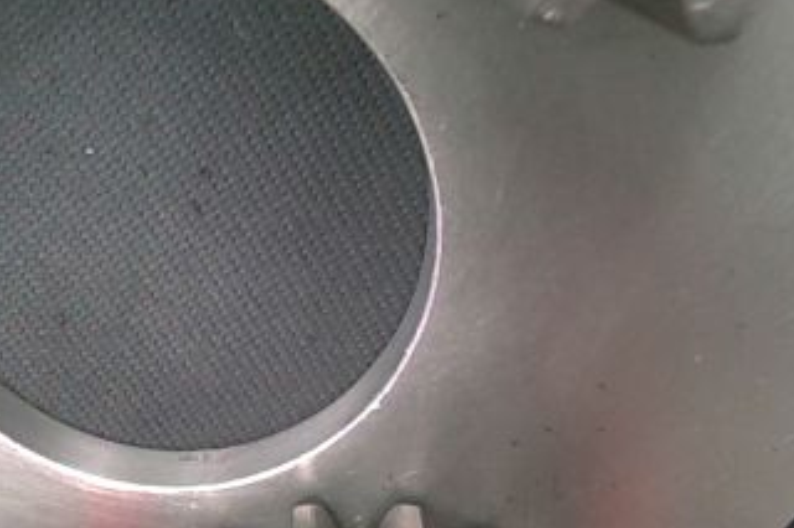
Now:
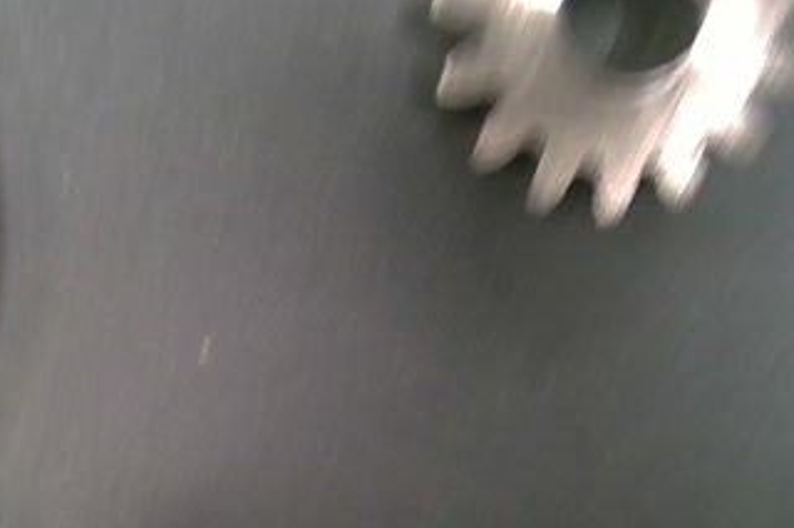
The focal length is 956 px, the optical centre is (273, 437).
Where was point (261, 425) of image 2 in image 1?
out of view
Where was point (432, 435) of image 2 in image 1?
out of view
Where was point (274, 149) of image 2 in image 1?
out of view
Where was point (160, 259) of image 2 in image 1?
out of view
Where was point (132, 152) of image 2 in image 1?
out of view
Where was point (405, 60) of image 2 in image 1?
out of view
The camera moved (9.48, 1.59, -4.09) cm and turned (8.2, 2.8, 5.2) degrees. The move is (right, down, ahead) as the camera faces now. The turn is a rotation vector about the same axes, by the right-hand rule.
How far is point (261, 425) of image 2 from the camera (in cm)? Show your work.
Same point in image 1: out of view, so can't triangulate
Estimated depth ≈ 13.9 cm
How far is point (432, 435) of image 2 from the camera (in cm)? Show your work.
Same point in image 1: out of view, so can't triangulate
Estimated depth ≈ 14.0 cm
